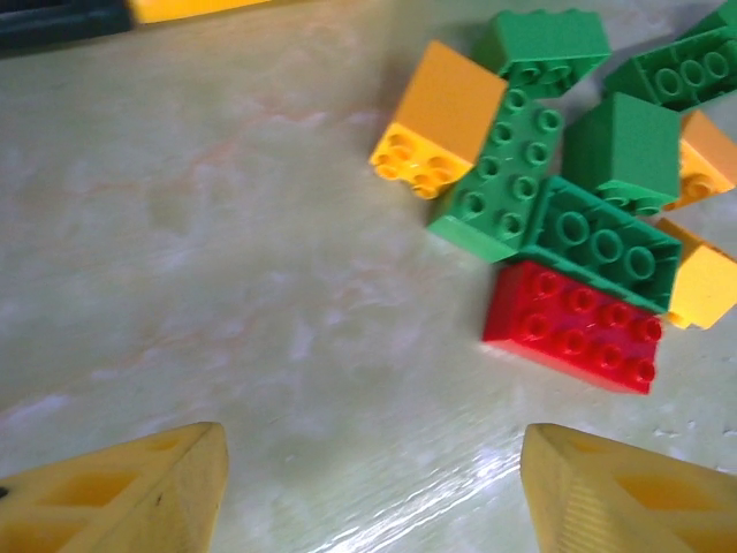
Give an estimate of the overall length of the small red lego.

Approximately 6.6 centimetres.

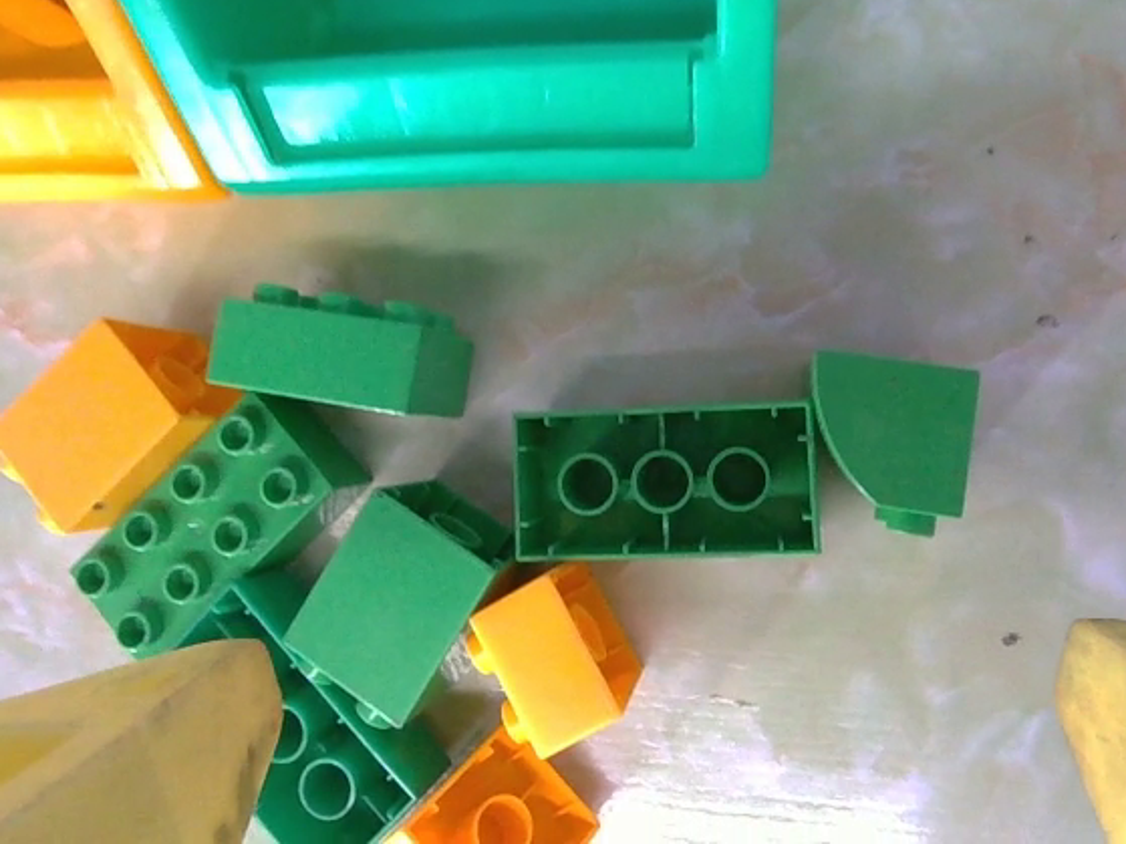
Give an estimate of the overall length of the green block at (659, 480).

Approximately 6.4 centimetres.

